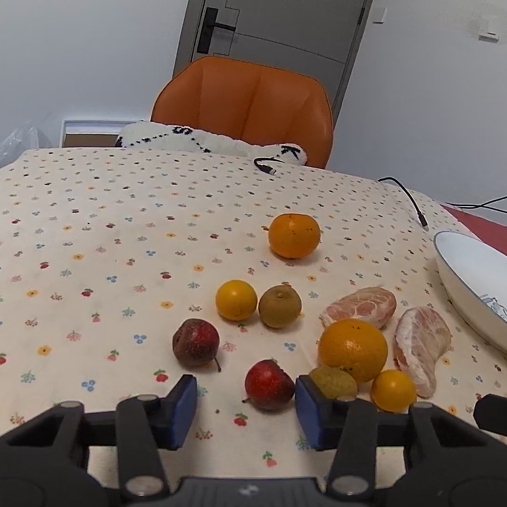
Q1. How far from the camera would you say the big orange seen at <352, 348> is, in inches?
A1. About 7.0 inches.

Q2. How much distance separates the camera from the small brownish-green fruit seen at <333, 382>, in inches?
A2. I'd estimate 6.5 inches.

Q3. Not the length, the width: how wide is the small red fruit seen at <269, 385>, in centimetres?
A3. The small red fruit seen at <269, 385>: about 2.3 centimetres.

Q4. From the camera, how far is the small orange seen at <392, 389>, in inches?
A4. It's roughly 7.0 inches from the lens.

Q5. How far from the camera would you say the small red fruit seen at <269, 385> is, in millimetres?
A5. Around 161 millimetres.

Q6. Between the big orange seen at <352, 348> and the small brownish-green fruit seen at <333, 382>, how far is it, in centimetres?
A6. Around 2.4 centimetres.

